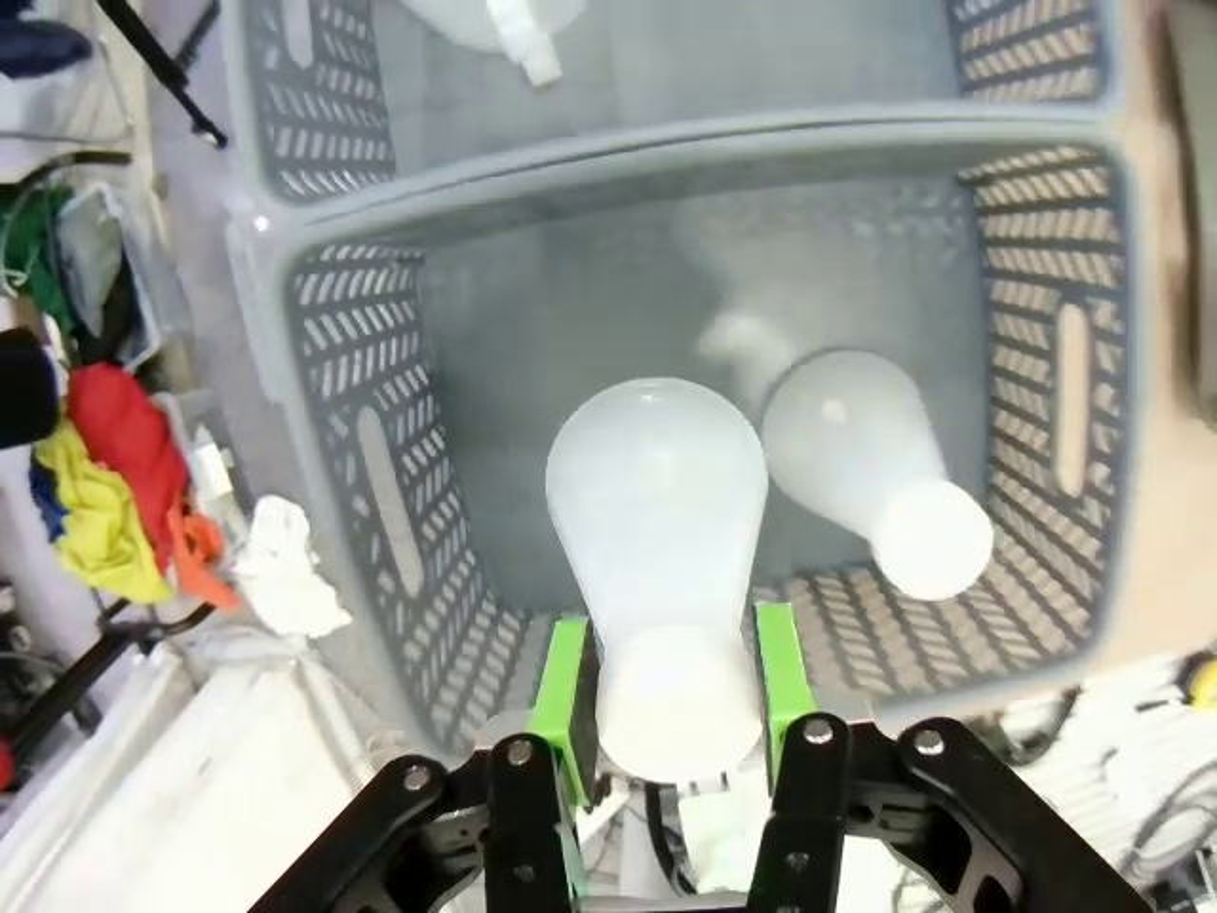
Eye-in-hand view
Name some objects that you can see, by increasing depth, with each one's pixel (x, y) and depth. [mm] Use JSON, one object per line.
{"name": "gray plastic basket", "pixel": [333, 99], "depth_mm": 242}
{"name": "gray plastic basket", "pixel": [424, 356], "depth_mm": 332}
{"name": "red cloth", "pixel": [120, 427], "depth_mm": 1103}
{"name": "yellow cloth", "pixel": [103, 543], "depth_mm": 1113}
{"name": "orange cloth", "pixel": [196, 541], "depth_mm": 1210}
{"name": "white cloth", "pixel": [274, 569], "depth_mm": 1331}

